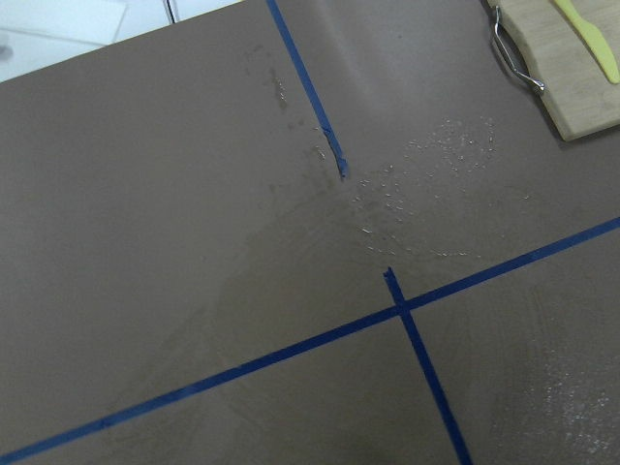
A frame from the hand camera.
Query: Could you estimate how far the spot at <360, 77> is from the camera? Use a full sentence.
Result: From where the picture was taken, the spot at <360, 77> is about 49.6 cm away.
Query: Which has more distance from the camera: the spot at <155, 179> or the spot at <274, 436>? Use a full sentence.
Result: Between the spot at <274, 436> and the spot at <155, 179>, the one lying at greater depth is the spot at <155, 179>.
Query: How much distance separates the camera from the spot at <98, 417>? Use a full sentence.
Result: The range from the camera to the spot at <98, 417> is 41.5 cm.
Query: what is distance of the spot at <272, 184> to the camera
Use a full sentence.
Result: Along the camera's viewing axis, the spot at <272, 184> is 46.7 cm out.
Query: I want the one farther from the camera, the spot at <283, 77> or the spot at <133, 432>. Use a full sentence.
Result: Out of the spot at <283, 77> and the spot at <133, 432>, the one further from the camera is the spot at <283, 77>.
Query: The spot at <98, 417> and the spot at <274, 436>: distance? Use a full sentence.
Result: A string stretched from the spot at <98, 417> to the spot at <274, 436> would measure 16.4 cm.
Query: Please estimate how far the spot at <133, 432> lies from the spot at <155, 179>. Use a full sentence.
Result: A string stretched from the spot at <133, 432> to the spot at <155, 179> would measure 24.6 cm.
